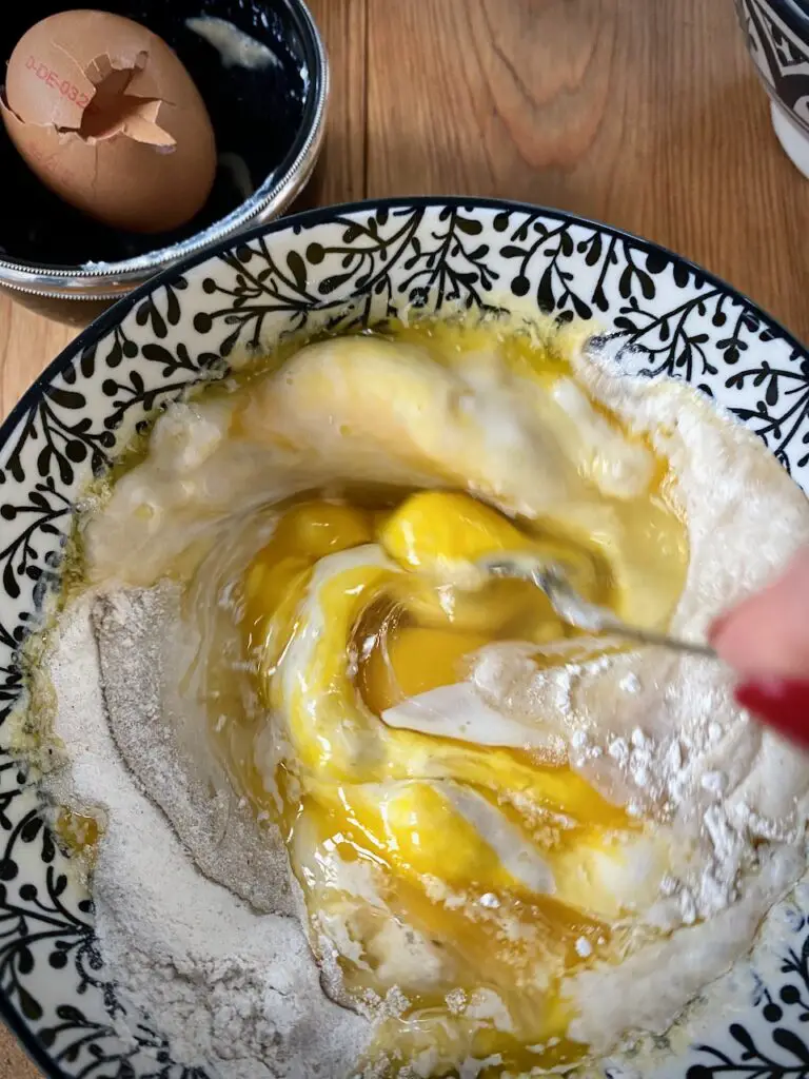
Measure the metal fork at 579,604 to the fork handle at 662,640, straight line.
2.2 cm.
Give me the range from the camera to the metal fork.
35.5 cm.
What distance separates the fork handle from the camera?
34.6 cm.
